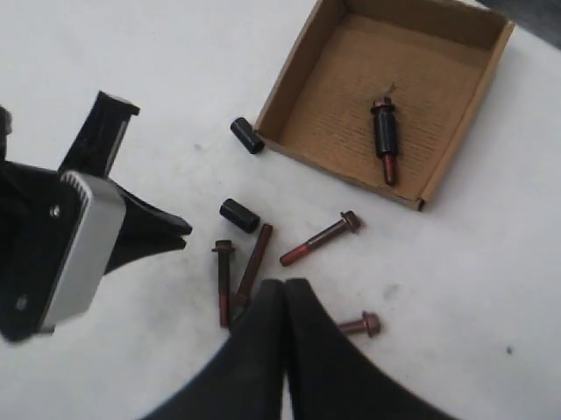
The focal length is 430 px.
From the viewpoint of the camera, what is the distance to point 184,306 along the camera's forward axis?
378mm

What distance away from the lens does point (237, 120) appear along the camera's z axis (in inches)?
15.90

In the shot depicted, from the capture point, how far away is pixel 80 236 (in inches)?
7.19

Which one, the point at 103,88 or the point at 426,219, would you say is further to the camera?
the point at 103,88

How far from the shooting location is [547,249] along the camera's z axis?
305 millimetres

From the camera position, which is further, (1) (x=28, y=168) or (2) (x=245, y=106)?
(2) (x=245, y=106)

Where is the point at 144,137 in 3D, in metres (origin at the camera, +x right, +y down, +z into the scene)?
(-0.142, -0.056, 0.447)

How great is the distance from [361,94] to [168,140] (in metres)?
0.196

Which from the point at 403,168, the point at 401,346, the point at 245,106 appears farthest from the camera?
the point at 245,106

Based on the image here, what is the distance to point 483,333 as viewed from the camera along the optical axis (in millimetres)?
302

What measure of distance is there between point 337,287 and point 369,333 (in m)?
0.042

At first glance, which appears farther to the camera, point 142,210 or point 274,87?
point 274,87

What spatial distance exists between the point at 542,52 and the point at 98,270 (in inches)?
14.18

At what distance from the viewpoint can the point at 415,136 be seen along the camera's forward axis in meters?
0.358

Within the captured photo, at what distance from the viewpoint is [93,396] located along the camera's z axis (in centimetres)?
38.0

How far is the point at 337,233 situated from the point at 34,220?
8.66 inches

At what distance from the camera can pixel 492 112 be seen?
0.346 meters

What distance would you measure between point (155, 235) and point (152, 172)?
0.148 metres

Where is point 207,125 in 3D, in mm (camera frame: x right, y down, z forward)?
(-74, -66, 428)

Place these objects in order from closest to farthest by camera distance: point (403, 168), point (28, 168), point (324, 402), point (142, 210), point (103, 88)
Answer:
point (324, 402) → point (28, 168) → point (142, 210) → point (403, 168) → point (103, 88)

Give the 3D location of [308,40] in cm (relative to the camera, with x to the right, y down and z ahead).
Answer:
(2.4, -13.6, 38.8)

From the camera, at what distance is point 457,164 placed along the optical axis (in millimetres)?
343

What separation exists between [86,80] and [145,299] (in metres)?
0.267
